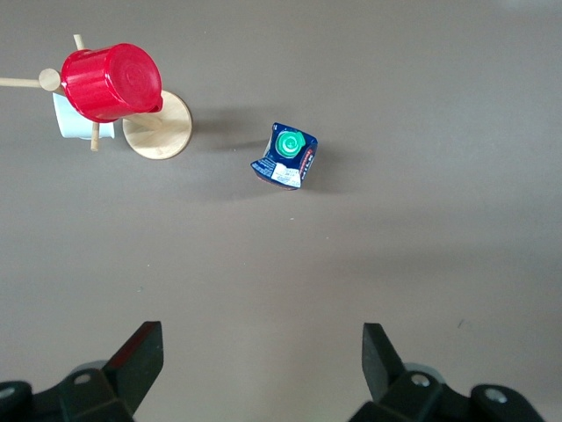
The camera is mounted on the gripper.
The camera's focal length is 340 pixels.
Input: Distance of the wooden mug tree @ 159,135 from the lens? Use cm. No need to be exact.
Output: Estimated at 60 cm.
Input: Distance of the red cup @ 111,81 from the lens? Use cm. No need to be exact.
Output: Estimated at 33 cm.
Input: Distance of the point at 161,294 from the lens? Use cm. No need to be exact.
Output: Estimated at 65 cm.
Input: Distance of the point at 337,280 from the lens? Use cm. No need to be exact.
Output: Estimated at 64 cm.
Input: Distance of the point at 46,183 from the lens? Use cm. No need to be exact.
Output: Estimated at 63 cm.
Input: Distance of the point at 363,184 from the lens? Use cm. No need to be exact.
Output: Estimated at 62 cm.
